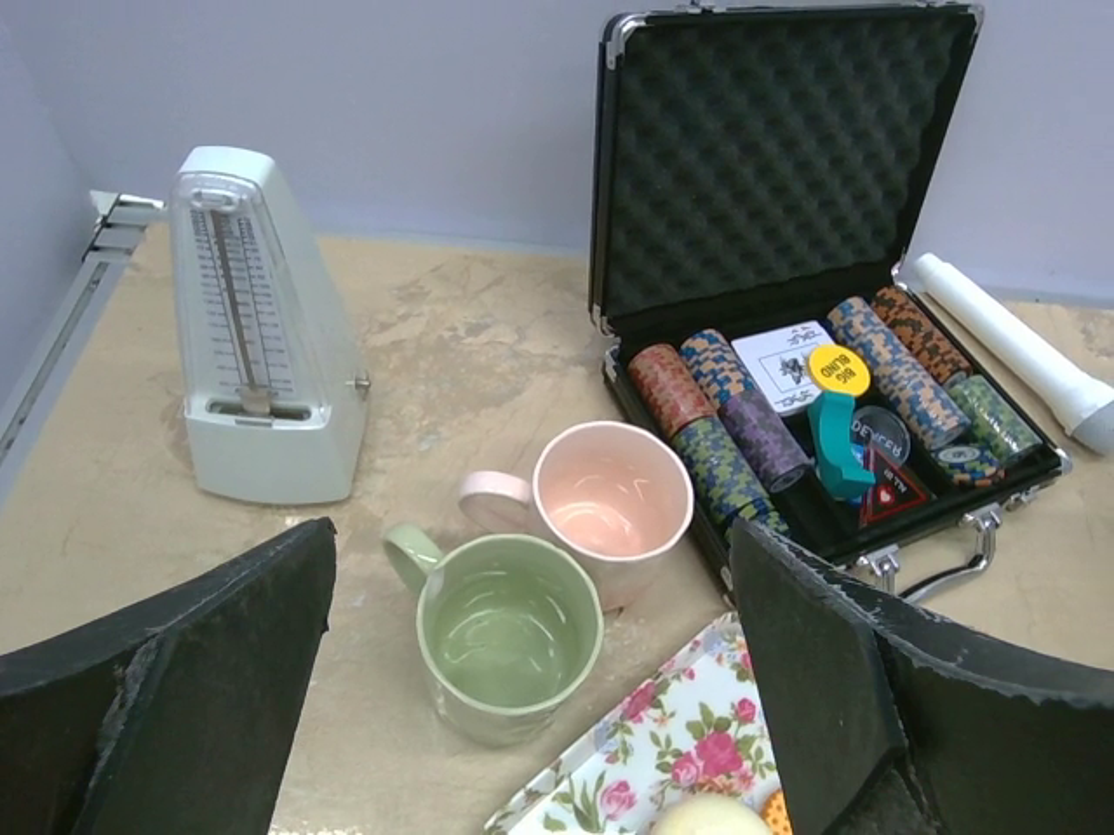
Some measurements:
The span of the white metronome @ [272, 364] from edge to edge is 0.094 m.
The estimated depth of the white metronome @ [272, 364] from the camera is 0.364 m.
From the pink cup @ [610, 491] to the floral tray @ [686, 734] it is 0.147 m.
